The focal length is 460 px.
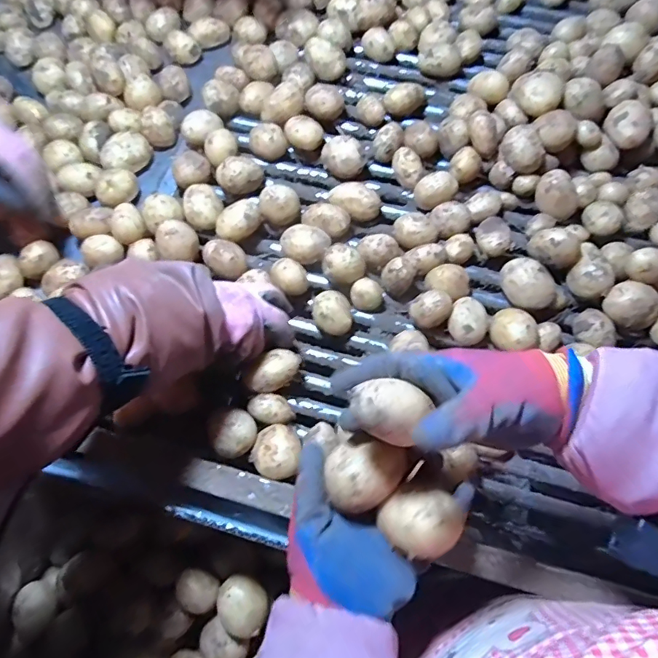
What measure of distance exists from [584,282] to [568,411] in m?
0.288

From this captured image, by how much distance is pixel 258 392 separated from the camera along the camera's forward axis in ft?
1.620

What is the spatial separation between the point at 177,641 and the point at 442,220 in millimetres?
570

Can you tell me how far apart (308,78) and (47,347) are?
1.778ft

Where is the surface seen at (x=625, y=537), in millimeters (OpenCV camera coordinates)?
(193, 136, 302)

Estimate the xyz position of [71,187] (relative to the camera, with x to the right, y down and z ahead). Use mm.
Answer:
(-332, -183, 599)

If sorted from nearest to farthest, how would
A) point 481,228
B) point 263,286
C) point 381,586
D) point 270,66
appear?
point 381,586
point 263,286
point 481,228
point 270,66

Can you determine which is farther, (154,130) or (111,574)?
(154,130)

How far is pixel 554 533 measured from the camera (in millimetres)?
467

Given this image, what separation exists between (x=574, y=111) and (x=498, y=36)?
0.683 feet

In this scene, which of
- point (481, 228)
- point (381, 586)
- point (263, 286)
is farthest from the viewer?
point (481, 228)

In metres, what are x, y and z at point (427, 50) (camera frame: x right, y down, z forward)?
(0.141, -0.398, 0.663)

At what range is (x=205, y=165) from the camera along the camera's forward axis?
23.67 inches

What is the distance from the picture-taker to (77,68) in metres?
0.668

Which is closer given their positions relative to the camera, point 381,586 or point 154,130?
point 381,586

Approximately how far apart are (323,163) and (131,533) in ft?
1.695

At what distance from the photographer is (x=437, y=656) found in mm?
375

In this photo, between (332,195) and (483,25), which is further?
(483,25)

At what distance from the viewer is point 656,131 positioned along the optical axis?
0.602 metres

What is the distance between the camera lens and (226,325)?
434 millimetres

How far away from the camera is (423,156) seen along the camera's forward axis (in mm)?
612

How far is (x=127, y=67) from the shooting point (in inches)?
25.50

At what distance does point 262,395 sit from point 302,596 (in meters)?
0.208
